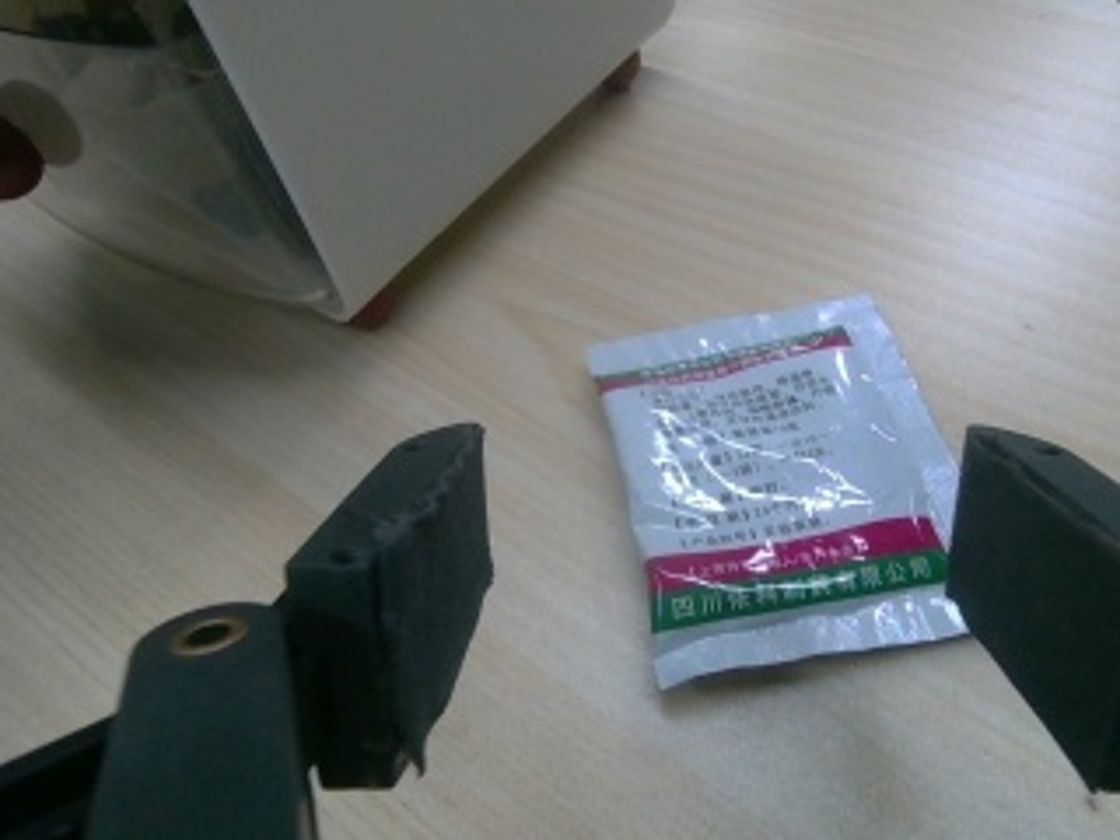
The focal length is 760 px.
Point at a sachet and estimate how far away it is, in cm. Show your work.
Location: (775, 488)
Edges: (633, 519), (949, 456)
Size in the image = √((949 − 633)² + (519 − 456)²) = 322 px
Actual size ≈ 6.7 cm
Depth = focal length × actual size / size in the image = 760 × 6.7 / 322 = 15.8 cm
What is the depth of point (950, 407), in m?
0.169
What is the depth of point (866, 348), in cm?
17.2
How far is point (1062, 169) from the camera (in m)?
0.216
